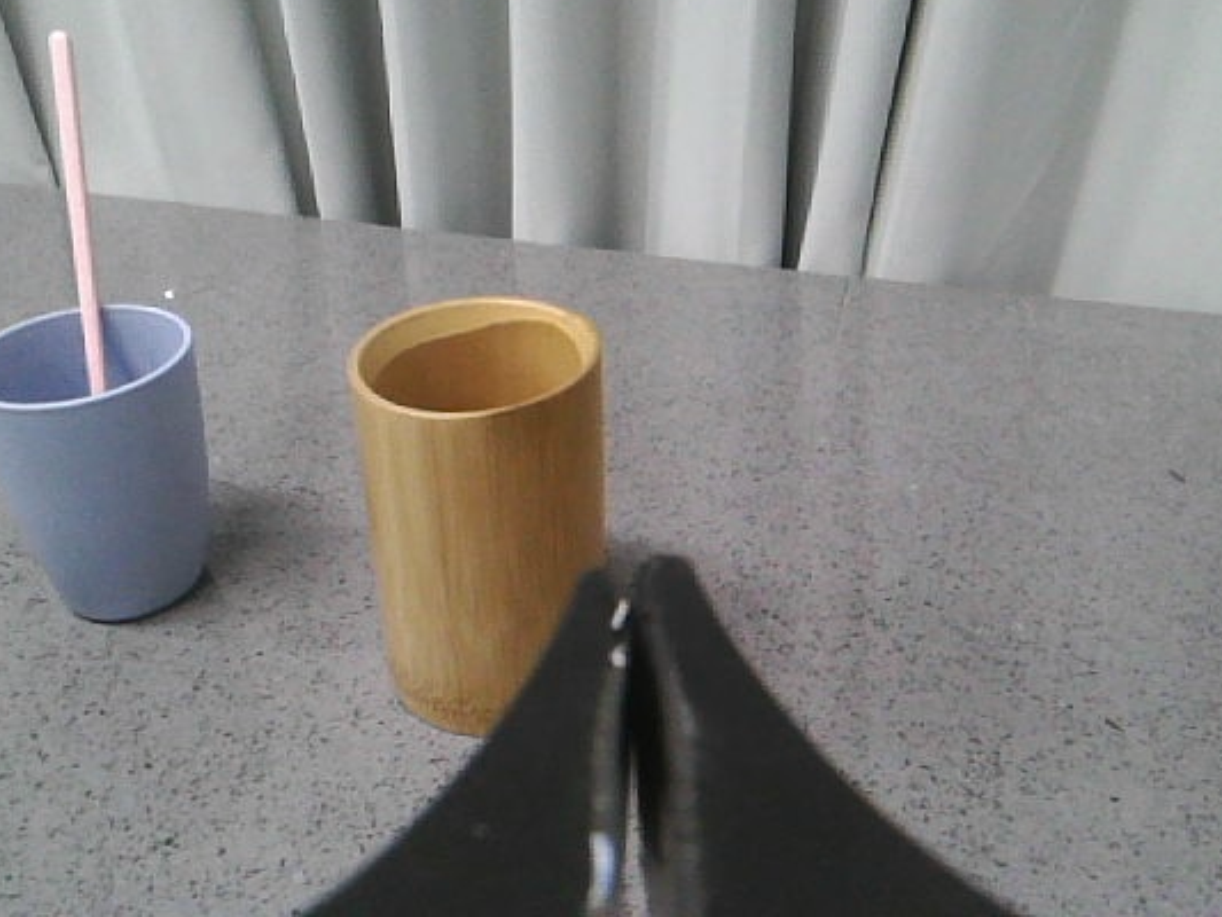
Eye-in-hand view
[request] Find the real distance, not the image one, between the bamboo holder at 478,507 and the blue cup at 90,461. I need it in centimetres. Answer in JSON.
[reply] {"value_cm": 14.9}
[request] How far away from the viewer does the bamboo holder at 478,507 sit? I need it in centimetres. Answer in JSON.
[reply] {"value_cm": 33.9}
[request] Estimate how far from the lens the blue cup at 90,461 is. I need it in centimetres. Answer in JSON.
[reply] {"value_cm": 39.1}
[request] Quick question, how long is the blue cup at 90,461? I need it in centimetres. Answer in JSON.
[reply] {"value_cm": 11.9}
